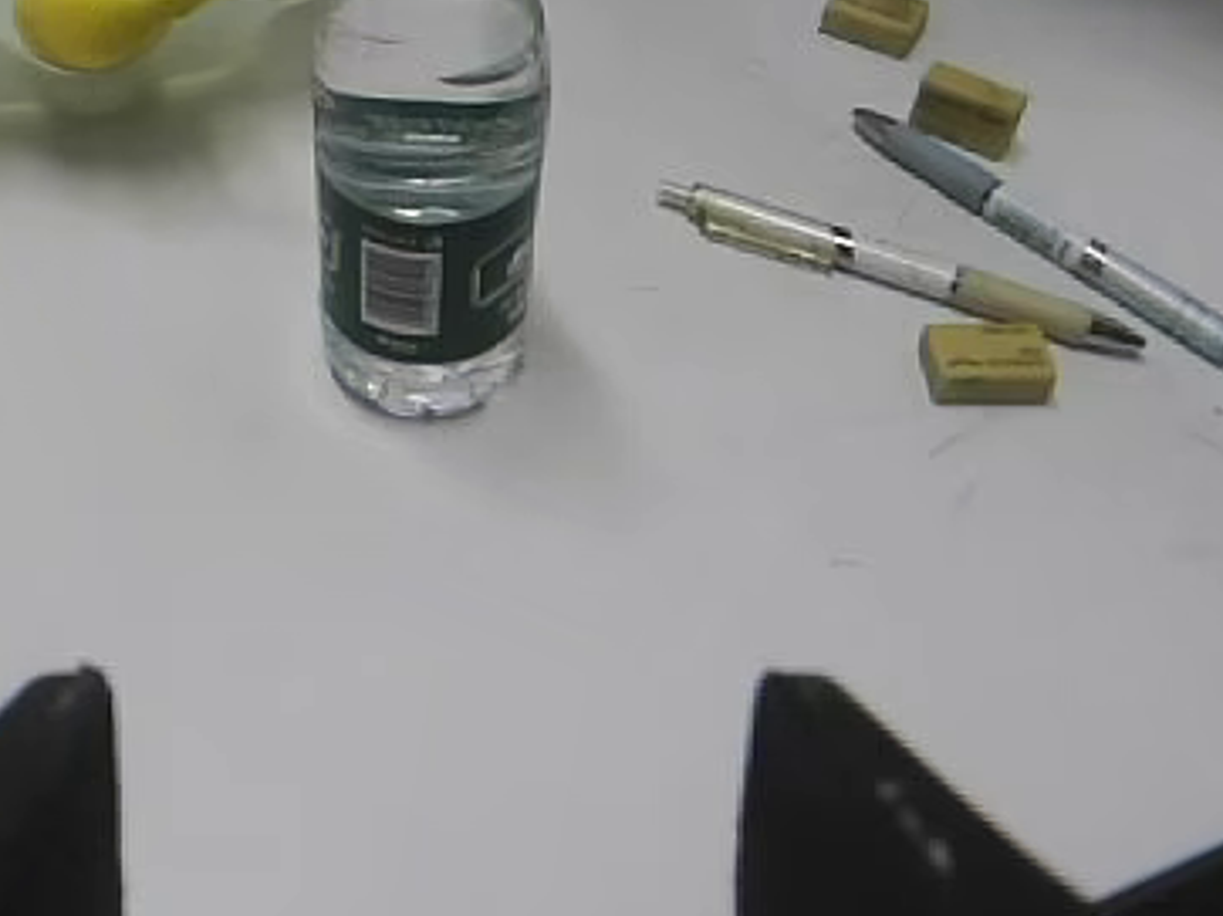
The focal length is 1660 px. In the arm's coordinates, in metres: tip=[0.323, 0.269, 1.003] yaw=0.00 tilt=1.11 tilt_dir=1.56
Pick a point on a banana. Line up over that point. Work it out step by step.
Banana: pixel (92, 15)
Spot straight below the gripper: below the image
Error right in the image ≈ -0.086 m
Error up in the image ≈ 0.333 m
Image right, in the arm's axes = (cos(yaw), sin(yaw)) = (cos(0.00), sin(0.00)) = (1.000, 0.000)
Image up, in the arm's axes = (-sin(yaw), cos(yaw)) = (0.000, 1.000)
Move = error right × image right + error up × image up = -0.086 × (1.000, 0.000) + 0.333 × (0.000, 1.000) = (-0.086, 0.333) m
Target = tip + move = (0.323, 0.269) + (-0.086, 0.333) = (0.237, 0.602) m
Length of the move = √((-0.086)² + 0.333²) = 0.344 m
Already lined up (within 0.02 m)? 0.344 ≥ 0.02, so no
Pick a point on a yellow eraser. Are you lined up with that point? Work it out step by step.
Yellow eraser: pixel (971, 363)
Spot straight below the gripper: below the image
Error right in the image ≈ 0.164 m
Error up in the image ≈ 0.257 m
Image right, in the arm's axes = (cos(yaw), sin(yaw)) = (cos(0.00), sin(0.00)) = (1.000, 0.000)
Image up, in the arm's axes = (-sin(yaw), cos(yaw)) = (0.000, 1.000)
Move = error right × image right + error up × image up = 0.164 × (1.000, 0.000) + 0.257 × (0.000, 1.000) = (0.164, 0.257) m
Target = tip + move = (0.323, 0.269) + (0.164, 0.257) = (0.487, 0.526) m
Length of the move = √(0.164² + 0.257²) = 0.305 m
Lined up (within 0.02 m)? 0.305 ≥ 0.02, so no
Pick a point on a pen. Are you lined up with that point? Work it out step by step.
Pen: pixel (738, 221)
Spot straight below the gripper: below the image
Error right in the image ≈ 0.108 m
Error up in the image ≈ 0.320 m
Image right, in the arm's axes = (cos(yaw), sin(yaw)) = (cos(0.00), sin(0.00)) = (1.000, 0.000)
Image up, in the arm's axes = (-sin(yaw), cos(yaw)) = (0.000, 1.000)
Move = error right × image right + error up × image up = 0.108 × (1.000, 0.000) + 0.320 × (0.000, 1.000) = (0.108, 0.320) m
Target = tip + move = (0.323, 0.269) + (0.108, 0.320) = (0.431, 0.589) m
Length of the move = √(0.108² + 0.320²) = 0.338 m
Lined up (within 0.02 m)? 0.338 ≥ 0.02, so no
